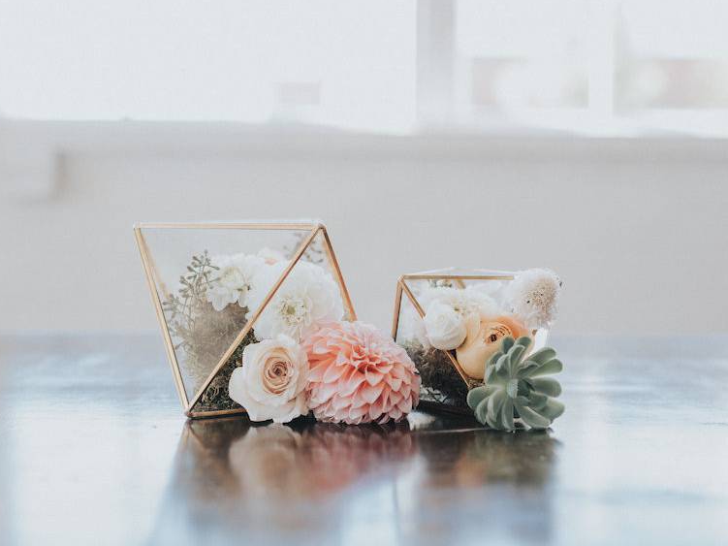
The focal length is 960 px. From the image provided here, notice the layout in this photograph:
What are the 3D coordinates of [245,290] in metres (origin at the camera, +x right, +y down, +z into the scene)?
(-0.10, 0.01, 0.82)

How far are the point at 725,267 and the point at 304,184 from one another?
124 cm

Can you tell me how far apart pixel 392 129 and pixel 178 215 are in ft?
2.13

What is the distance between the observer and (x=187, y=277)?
0.84 m

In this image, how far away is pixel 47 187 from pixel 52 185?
0.02m

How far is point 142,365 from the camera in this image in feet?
3.71

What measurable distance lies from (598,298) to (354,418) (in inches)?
83.1

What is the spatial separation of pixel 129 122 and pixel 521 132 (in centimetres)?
111

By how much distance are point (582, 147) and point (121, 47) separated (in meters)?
1.35

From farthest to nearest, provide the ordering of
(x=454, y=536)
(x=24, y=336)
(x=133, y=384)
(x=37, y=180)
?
(x=37, y=180) > (x=24, y=336) > (x=133, y=384) > (x=454, y=536)

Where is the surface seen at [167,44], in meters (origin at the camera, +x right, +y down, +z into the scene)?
(-0.57, -0.66, 2.79)

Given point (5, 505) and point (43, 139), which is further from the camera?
point (43, 139)

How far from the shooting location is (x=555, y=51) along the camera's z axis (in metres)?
2.85

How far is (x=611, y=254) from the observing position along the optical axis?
2.76 metres

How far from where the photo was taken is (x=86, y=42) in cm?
280

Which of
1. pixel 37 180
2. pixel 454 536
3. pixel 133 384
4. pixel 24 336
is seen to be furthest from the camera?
pixel 37 180

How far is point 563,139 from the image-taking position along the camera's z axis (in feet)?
8.87

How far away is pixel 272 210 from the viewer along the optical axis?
8.98 feet

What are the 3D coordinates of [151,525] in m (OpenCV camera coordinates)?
(-0.11, 0.13, 0.51)

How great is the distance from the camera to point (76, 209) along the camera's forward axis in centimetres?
273

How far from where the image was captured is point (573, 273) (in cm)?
275
